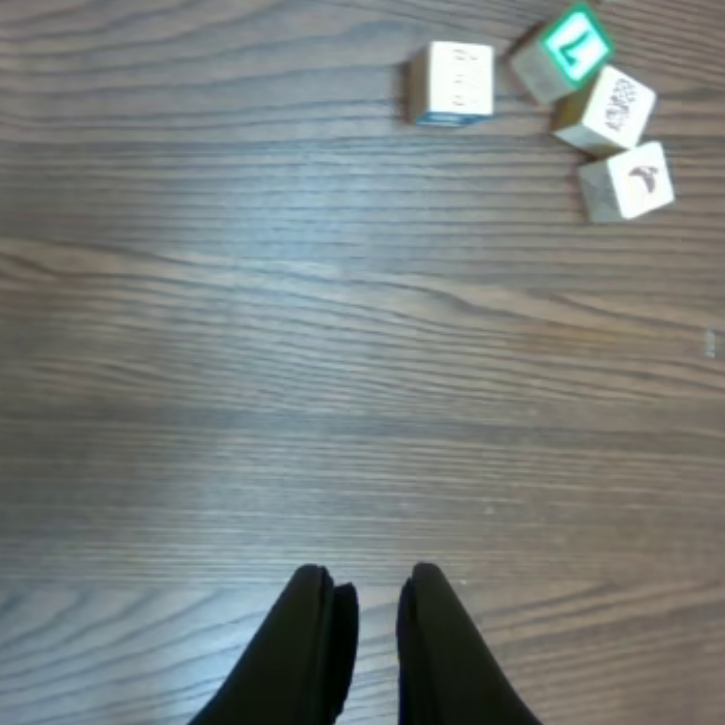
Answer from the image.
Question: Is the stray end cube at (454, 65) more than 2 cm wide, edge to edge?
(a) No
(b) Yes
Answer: (b)

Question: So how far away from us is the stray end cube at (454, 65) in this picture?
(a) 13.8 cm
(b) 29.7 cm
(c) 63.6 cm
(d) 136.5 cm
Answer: (b)

